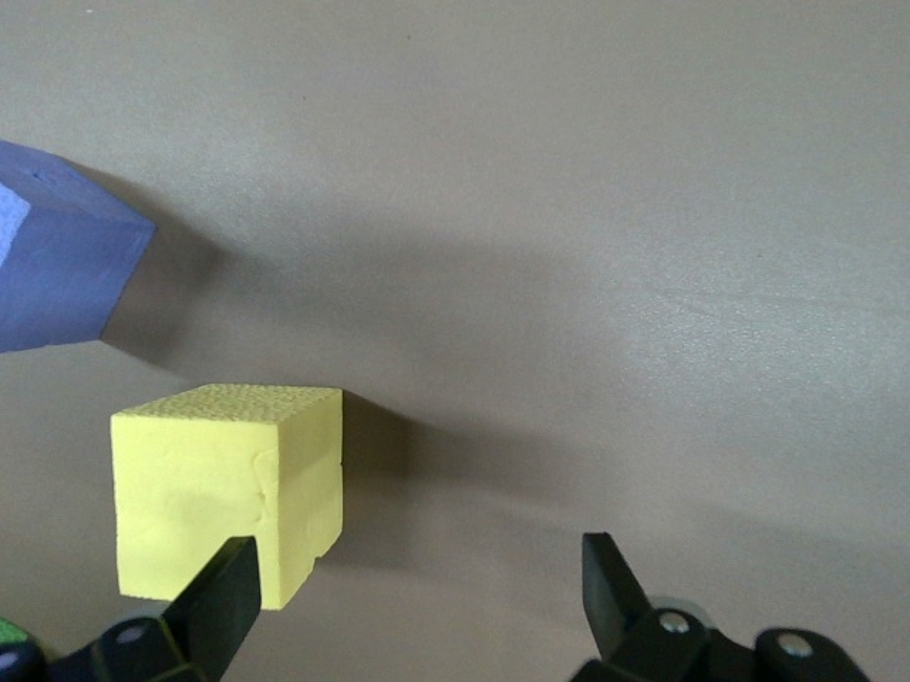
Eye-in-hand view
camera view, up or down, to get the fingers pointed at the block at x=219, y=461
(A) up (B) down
(A) up
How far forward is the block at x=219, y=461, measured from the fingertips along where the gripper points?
12 mm
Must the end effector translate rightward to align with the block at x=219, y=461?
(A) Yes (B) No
(B) No
